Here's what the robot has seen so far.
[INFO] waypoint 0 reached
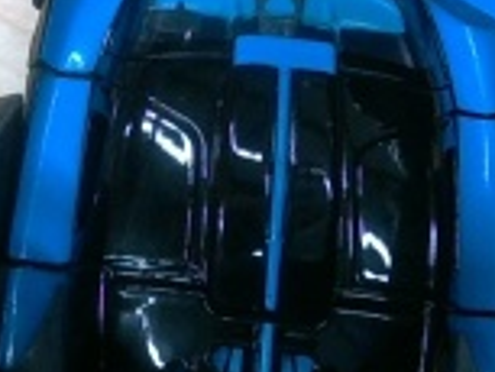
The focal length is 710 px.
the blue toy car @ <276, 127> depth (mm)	74
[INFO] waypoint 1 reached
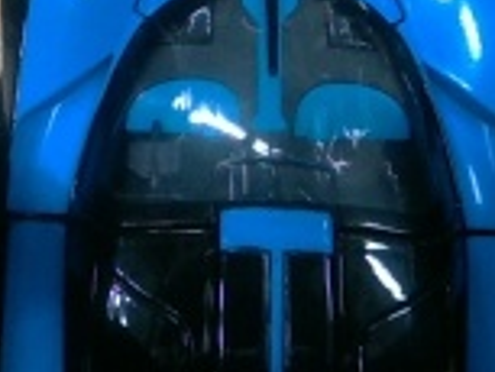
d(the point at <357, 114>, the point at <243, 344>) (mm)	26
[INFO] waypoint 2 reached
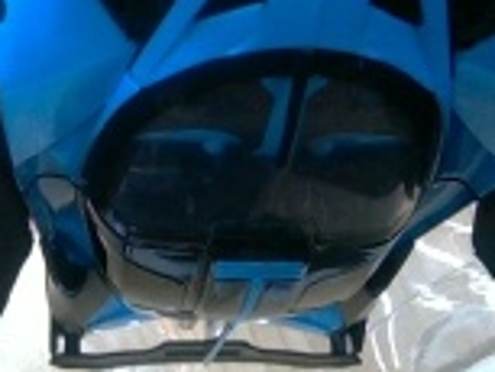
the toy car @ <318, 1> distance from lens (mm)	56
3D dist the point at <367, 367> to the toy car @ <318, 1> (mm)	239
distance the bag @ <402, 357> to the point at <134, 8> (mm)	247
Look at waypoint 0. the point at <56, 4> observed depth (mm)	78
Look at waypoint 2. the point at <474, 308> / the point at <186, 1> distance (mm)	253
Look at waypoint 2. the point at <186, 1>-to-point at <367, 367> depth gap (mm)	222
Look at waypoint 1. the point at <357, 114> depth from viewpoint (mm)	74
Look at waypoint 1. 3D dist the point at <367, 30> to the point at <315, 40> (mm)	6
